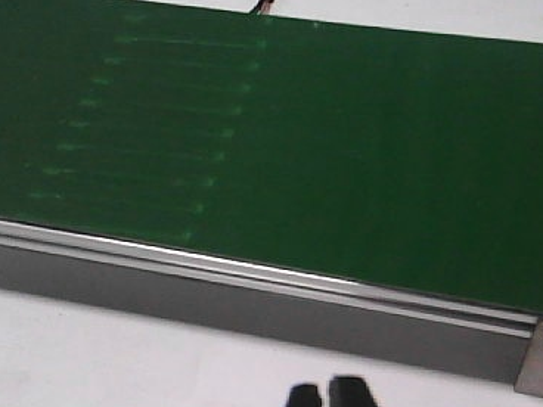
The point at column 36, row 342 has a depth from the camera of 37 centimetres.
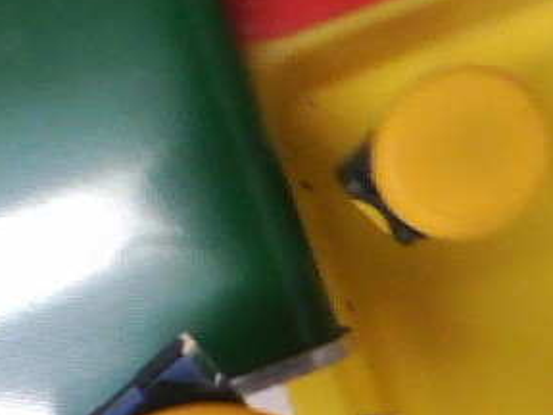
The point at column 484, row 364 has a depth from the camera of 27 centimetres.
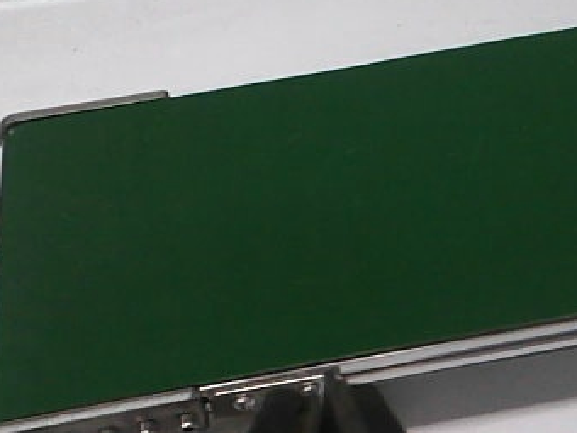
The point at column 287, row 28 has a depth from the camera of 52 centimetres.
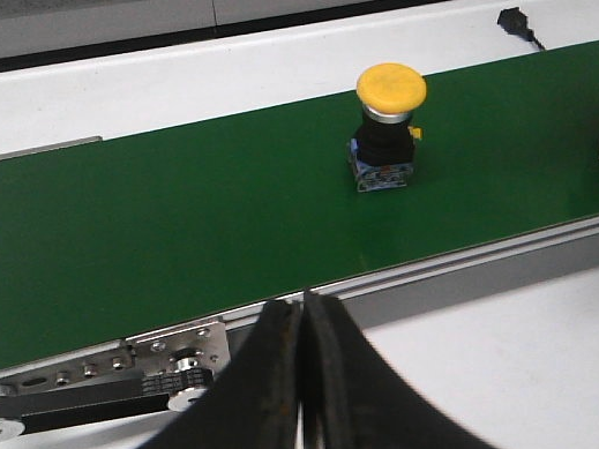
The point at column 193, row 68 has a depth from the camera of 54 centimetres.
